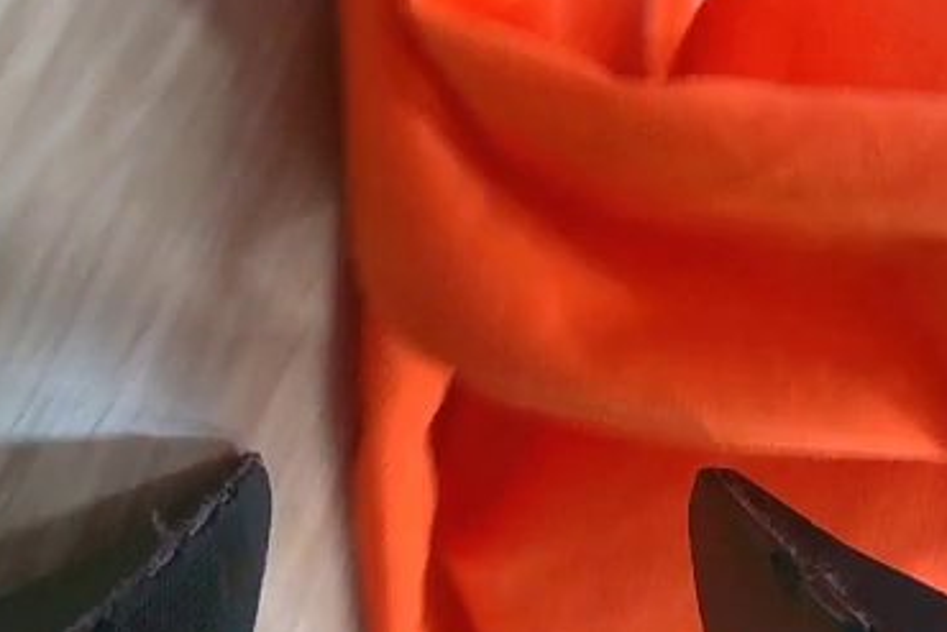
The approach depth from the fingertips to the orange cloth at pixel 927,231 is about 0.5 inches.
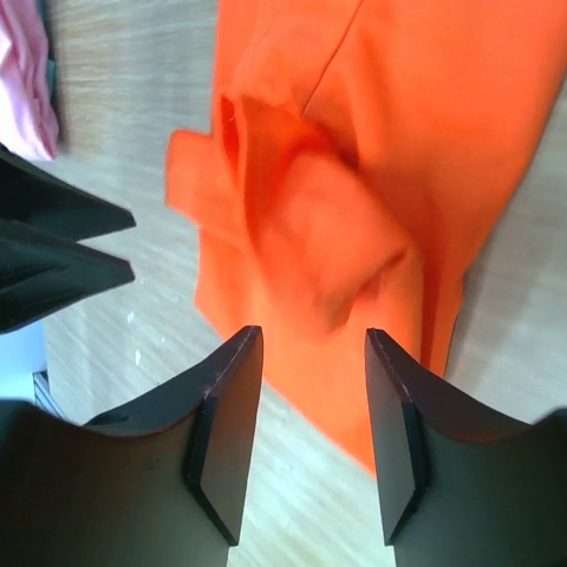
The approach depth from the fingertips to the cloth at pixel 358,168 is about 3.6 inches.
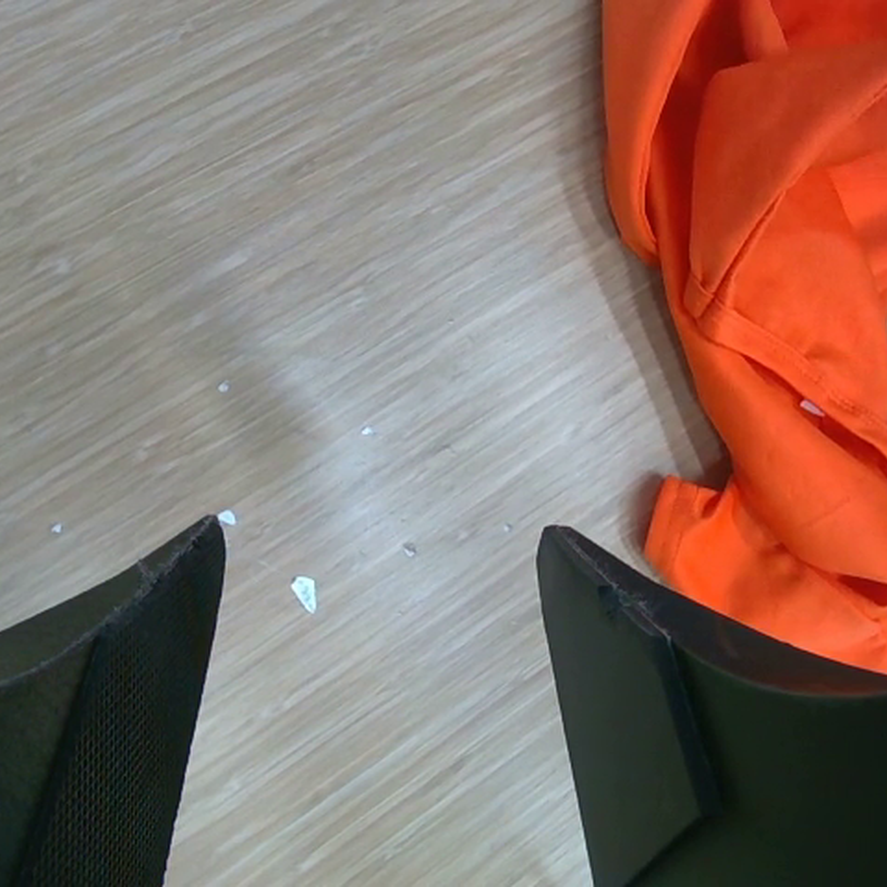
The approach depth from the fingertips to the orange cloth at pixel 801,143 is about 6.3 inches.
